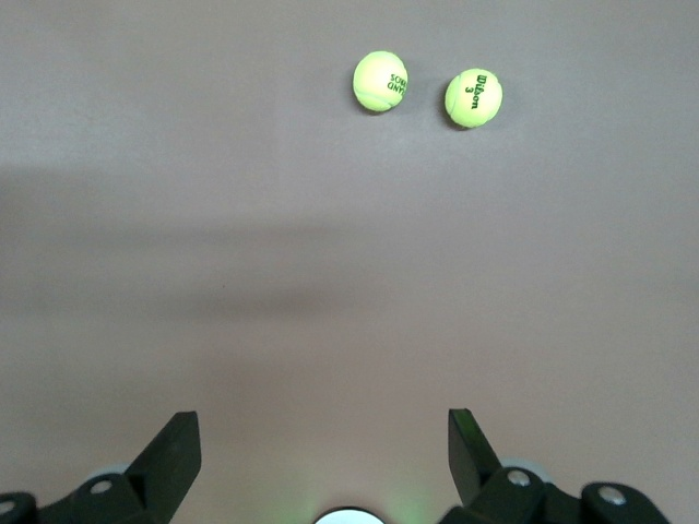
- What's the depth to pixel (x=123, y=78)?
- That's 22.1 inches.
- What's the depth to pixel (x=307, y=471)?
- That's 27.3 inches.
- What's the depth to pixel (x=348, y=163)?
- That's 22.8 inches.
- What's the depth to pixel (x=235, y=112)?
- That's 22.4 inches.
